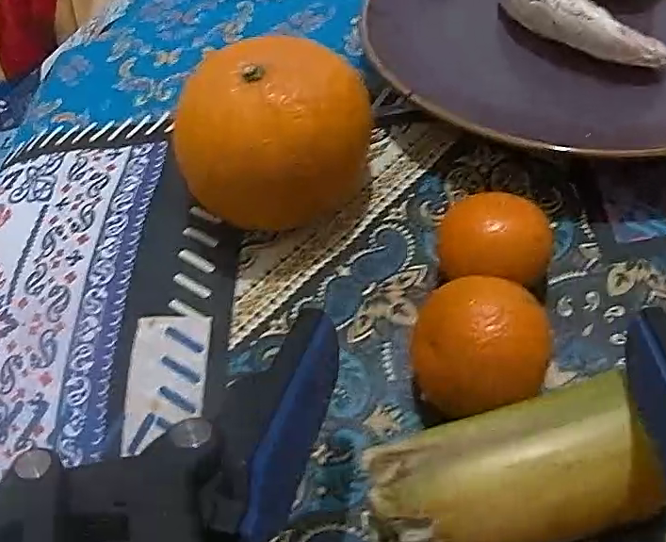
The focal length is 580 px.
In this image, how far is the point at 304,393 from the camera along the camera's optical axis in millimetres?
101

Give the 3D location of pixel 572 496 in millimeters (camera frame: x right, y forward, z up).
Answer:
(45, 105, -48)

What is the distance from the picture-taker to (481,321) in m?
0.133

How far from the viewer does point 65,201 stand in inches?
8.92

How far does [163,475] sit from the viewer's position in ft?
0.252

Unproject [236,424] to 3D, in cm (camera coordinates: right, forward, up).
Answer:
(-1.6, 9.0, -2.4)

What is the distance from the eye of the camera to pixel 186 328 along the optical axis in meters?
0.183

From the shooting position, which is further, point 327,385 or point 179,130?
point 179,130

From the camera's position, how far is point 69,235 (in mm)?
214

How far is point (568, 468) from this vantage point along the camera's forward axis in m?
0.106

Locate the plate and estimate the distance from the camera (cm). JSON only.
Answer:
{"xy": [446, 18], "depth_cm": 24.5}

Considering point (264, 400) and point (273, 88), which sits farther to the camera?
point (273, 88)

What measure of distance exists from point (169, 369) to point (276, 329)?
0.121ft

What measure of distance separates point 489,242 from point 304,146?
0.198 ft

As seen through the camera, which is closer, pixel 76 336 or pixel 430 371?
pixel 430 371

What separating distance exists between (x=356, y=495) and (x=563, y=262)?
0.096 metres

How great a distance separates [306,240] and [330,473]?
3.15 inches

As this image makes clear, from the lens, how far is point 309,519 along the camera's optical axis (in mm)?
142
